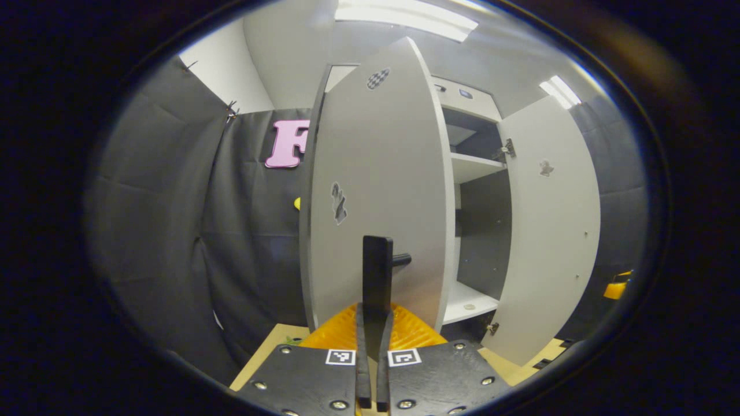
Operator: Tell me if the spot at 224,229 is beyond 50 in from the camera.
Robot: No
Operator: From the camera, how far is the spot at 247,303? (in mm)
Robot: Looks like 588 mm.
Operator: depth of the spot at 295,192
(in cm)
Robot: Its depth is about 68.7 cm.
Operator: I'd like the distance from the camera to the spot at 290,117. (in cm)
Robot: Maybe 71.3 cm.
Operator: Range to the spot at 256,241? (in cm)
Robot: It's 63.8 cm away.
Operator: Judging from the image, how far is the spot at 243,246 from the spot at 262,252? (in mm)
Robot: 92 mm
